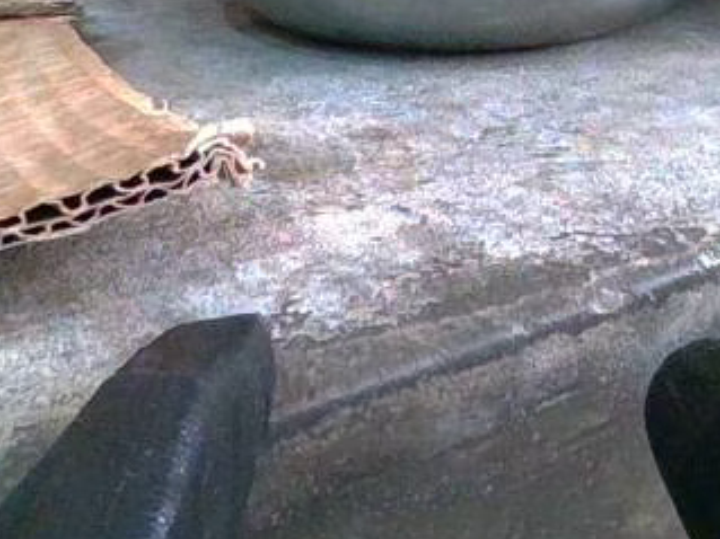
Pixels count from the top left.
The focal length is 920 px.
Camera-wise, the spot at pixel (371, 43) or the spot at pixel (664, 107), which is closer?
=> spot at pixel (664, 107)
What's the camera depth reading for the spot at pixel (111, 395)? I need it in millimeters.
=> 93
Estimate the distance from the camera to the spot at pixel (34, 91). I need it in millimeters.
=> 187
